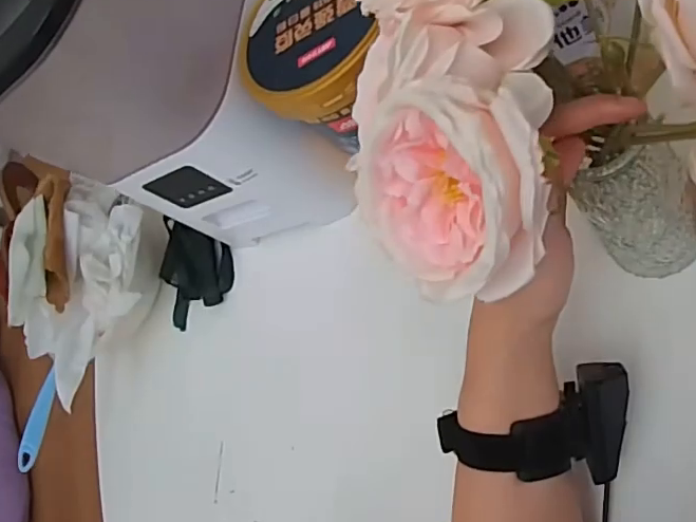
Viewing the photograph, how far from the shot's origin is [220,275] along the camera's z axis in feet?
2.05

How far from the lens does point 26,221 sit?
0.62 m

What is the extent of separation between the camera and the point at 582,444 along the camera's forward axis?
340mm

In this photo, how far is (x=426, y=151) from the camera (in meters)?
0.23

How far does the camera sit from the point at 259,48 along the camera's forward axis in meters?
0.42

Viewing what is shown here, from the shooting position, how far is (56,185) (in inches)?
24.18

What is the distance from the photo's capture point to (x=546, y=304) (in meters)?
0.30

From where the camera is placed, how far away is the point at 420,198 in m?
0.24

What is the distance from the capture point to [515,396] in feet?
1.04
